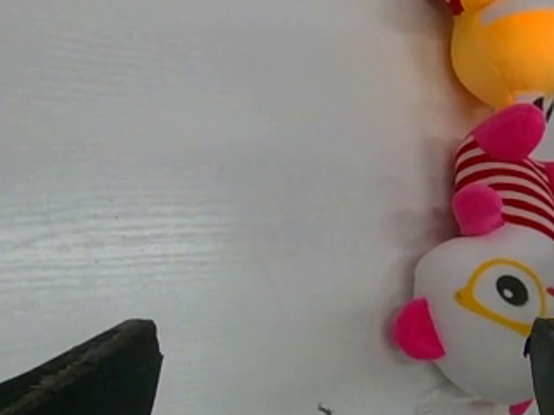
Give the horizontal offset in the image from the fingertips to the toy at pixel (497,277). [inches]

3.3 inches right, roughly.

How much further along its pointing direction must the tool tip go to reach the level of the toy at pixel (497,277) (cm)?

17.0 centimeters more.

